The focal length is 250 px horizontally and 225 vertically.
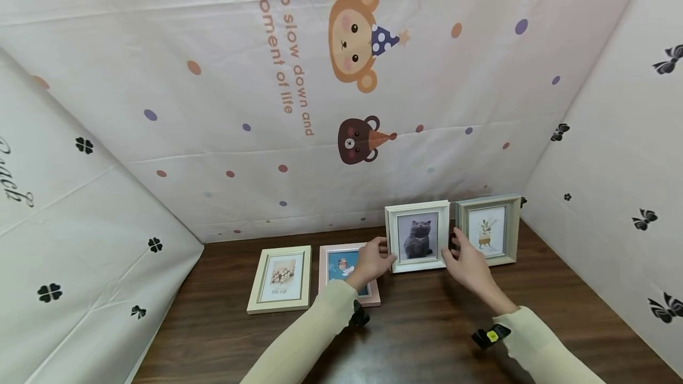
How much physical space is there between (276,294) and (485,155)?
2.079 ft

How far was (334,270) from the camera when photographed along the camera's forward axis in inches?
25.61

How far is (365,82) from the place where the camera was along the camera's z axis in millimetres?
426

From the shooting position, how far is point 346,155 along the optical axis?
1.755 ft

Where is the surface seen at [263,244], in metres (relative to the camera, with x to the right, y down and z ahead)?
(-0.235, 0.184, 0.753)

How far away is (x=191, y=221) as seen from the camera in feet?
2.225

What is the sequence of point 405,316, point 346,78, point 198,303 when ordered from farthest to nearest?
1. point 198,303
2. point 405,316
3. point 346,78

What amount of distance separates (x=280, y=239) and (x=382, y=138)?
473 mm

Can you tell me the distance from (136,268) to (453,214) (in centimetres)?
72.7

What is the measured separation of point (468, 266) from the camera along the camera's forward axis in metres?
0.465

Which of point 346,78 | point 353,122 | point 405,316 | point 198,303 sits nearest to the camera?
point 346,78

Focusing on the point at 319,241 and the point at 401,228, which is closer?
the point at 401,228

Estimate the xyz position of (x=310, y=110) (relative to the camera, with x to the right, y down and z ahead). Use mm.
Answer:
(-54, -161, 452)

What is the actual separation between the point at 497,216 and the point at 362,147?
1.249 ft

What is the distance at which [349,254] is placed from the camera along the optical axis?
0.691 m

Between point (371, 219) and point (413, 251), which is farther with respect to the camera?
point (371, 219)

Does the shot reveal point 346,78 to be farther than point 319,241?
No

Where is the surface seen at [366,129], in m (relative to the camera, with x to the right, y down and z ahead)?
(0.052, -0.136, 0.495)

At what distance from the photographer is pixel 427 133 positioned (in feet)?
1.752

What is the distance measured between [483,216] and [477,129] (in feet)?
0.745

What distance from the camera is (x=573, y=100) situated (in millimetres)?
538

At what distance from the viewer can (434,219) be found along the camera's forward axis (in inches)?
23.30

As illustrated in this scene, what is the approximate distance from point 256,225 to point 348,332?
39.0cm
